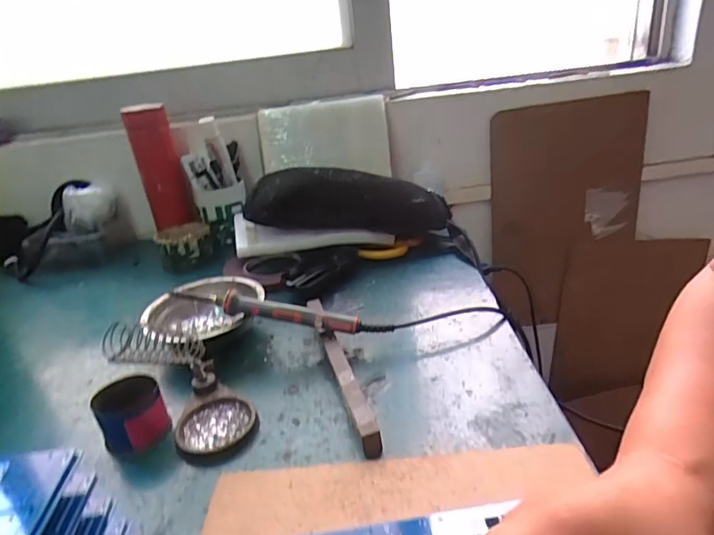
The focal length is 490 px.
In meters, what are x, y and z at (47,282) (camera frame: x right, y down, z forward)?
(-0.450, 0.022, 0.707)

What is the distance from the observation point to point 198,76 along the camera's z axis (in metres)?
0.71

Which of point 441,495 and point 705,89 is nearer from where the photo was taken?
point 441,495

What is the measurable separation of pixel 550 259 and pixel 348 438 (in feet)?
1.93

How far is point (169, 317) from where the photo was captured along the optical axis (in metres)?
0.54

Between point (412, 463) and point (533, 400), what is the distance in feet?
0.39

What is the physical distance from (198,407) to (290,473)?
116 mm

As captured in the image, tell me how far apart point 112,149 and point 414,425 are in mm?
629

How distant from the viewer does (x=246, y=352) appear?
501mm

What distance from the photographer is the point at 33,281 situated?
71.4 cm

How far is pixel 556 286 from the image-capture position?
86.2cm

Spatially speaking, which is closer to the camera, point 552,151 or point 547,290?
point 552,151

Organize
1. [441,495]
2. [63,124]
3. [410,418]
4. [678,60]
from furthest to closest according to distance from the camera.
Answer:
[63,124]
[678,60]
[410,418]
[441,495]

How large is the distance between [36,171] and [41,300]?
225 millimetres

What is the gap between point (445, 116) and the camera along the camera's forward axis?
714 mm

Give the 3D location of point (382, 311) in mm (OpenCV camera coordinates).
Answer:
(29, 50, 553)

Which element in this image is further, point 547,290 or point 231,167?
point 547,290

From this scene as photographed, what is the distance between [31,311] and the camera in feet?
2.11

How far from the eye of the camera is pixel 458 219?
0.83m

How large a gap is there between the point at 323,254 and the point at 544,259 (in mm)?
419

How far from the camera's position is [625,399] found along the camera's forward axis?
90.2 cm

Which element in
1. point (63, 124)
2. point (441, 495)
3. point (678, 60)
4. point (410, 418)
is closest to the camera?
point (441, 495)

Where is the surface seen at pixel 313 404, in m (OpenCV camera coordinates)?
(-0.037, 0.119, 0.422)
